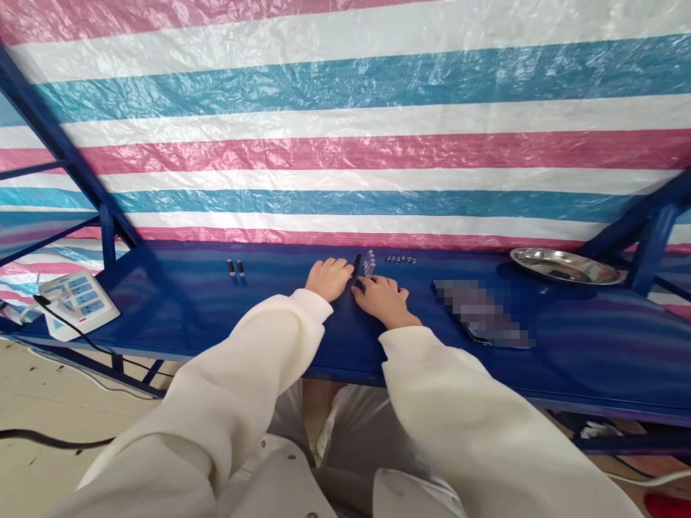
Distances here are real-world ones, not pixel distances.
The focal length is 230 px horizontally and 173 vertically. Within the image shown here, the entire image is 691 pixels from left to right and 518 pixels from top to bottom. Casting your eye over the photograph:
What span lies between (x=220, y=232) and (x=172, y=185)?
0.619 ft

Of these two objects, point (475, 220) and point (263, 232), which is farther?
point (475, 220)

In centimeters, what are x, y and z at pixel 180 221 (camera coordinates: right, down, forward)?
(-43.9, -14.0, 52.0)

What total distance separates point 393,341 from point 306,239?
0.372m

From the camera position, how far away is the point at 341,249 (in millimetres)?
658

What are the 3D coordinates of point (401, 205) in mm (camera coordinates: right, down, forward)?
(116, -161, 584)

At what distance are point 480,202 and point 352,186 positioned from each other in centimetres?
27.5

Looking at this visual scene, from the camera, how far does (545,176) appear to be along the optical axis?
0.568 metres

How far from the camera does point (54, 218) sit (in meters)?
0.464

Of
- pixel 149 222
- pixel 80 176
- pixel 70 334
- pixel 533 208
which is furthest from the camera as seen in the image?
pixel 533 208

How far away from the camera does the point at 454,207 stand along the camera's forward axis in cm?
60.7

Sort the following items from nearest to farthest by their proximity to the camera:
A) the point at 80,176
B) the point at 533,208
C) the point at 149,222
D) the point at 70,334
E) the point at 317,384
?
1. the point at 70,334
2. the point at 80,176
3. the point at 149,222
4. the point at 533,208
5. the point at 317,384

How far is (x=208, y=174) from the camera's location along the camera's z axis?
17.94 inches

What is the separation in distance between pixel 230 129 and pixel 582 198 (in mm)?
709

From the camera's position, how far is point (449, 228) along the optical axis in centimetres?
64.9

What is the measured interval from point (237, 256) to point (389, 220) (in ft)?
1.393

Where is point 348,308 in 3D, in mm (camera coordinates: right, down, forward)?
(2, 119, 443)

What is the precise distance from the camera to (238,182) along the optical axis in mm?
481

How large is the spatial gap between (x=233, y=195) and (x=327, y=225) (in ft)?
0.817

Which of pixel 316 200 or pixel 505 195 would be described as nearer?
pixel 316 200

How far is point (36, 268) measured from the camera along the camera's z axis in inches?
24.80

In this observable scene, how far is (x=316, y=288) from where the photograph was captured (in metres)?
0.384
